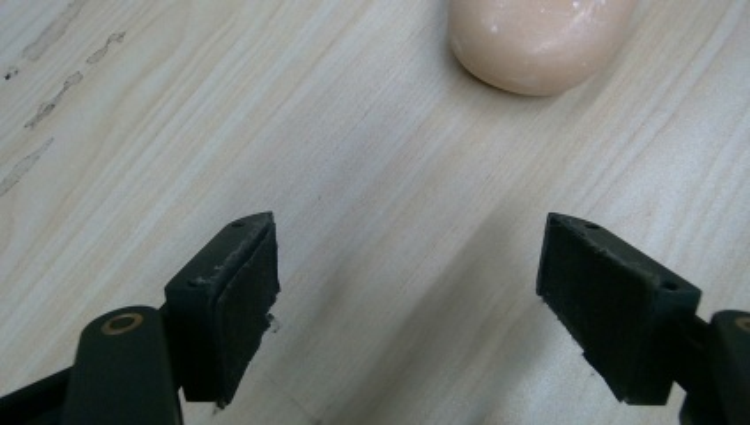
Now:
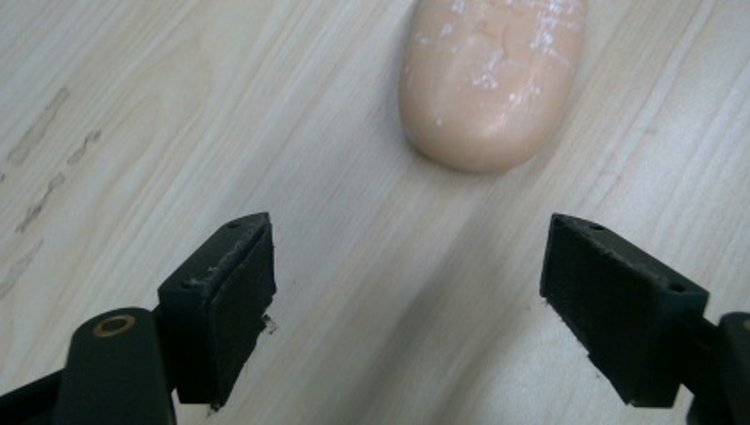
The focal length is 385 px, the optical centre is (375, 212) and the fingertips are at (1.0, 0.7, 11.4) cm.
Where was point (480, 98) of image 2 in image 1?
[541, 3]
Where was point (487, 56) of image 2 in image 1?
out of view
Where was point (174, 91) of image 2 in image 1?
out of view
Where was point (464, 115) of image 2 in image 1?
[522, 22]
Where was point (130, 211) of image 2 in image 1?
[148, 115]
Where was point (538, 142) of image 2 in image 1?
[599, 58]
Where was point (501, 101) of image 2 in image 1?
[564, 9]
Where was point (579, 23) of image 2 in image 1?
out of view
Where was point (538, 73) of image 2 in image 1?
out of view
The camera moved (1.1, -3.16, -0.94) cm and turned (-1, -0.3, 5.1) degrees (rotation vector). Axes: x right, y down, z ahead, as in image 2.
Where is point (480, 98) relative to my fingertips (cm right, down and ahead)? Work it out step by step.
Same point in image 1: (541, 3)
Lens distortion: small
With the camera's turn undone = (541, 3) rotated by (1, 0.3, -5.1) degrees = (525, -20)
Disparity in y = -20 - 98 = -118 px
Pixels from centre = -20 - 212 = -232 px
Depth = (focal length * move down - pixels from centre * move ahead) / disparity = (385 * (-3.16) - (-232) * (-0.94)) / (-118) = (-1216.6 - 218.08) / (-118) = -1434.68 / (-118) = 12.2 cm
Right of the camera = (x - centre x) * depth / focal length = (480 - 375) * 12.2 / 385 = 3.3 cm
Down from the camera = (y - centre y) * depth / focal length = (98 - 212) * 12.2 / 385 = -3.6 cm
From the fingertips = (right, down, depth) - fingertips = (3.3, -3.6, 12.2) - (1.0, 0.7, 11.4) = (2.3, -4.3, 0.8) cm
Between the fingers? no
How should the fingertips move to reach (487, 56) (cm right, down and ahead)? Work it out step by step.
Same point in image 1: out of view, so can't triangulate
Estimated depth ≈ 12.2 cm
Right of the camera = (x - centre x) * depth / focal length = (487 - 375) * 12.2 / 385 = 3.5 cm
Down from the camera = (y - centre y) * depth / focal length = (56 - 212) * 12.2 / 385 = -4.9 cm
From the fingertips = (right, down, depth) - fingertips = (3.5, -4.9, 12.2) - (1.0, 0.7, 11.4) = (2.5, -5.6, 0.8) cm
Between the fingers? no
